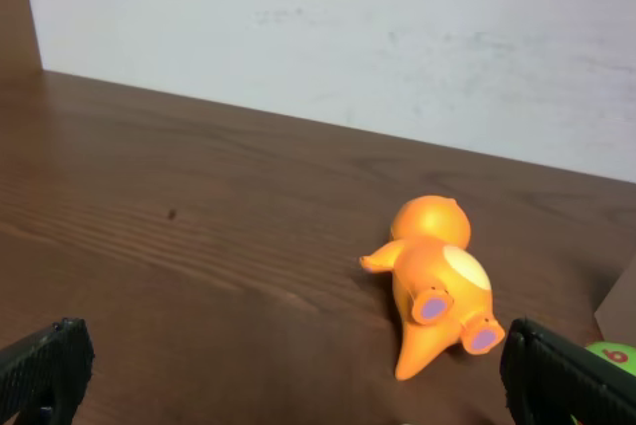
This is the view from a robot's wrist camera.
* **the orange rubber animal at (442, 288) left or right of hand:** Right
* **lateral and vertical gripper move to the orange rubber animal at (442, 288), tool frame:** Right by 9 centimeters / down by 10 centimeters
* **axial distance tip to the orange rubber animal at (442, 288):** 14 centimeters
